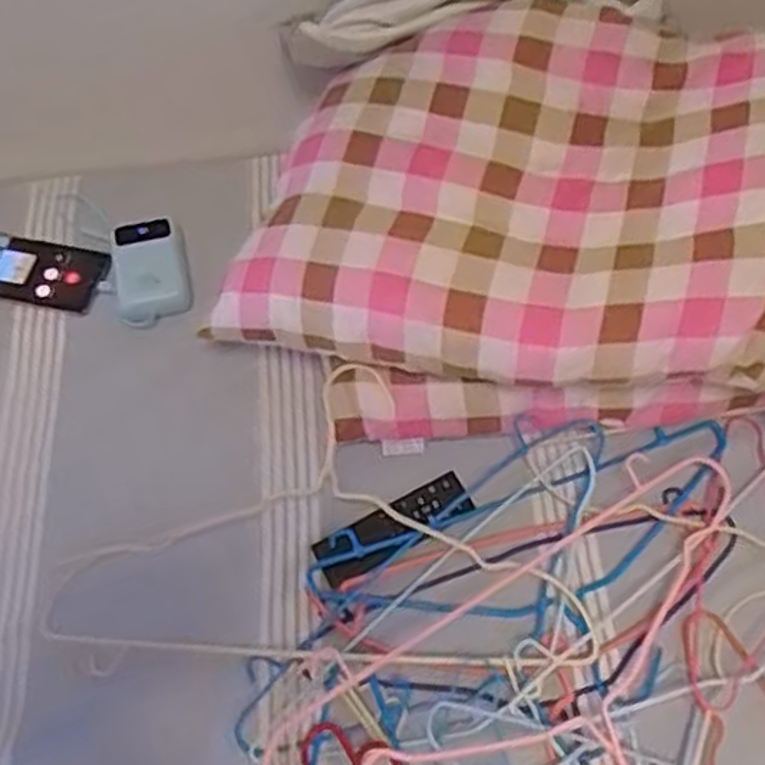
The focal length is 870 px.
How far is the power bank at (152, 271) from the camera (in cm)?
88.7
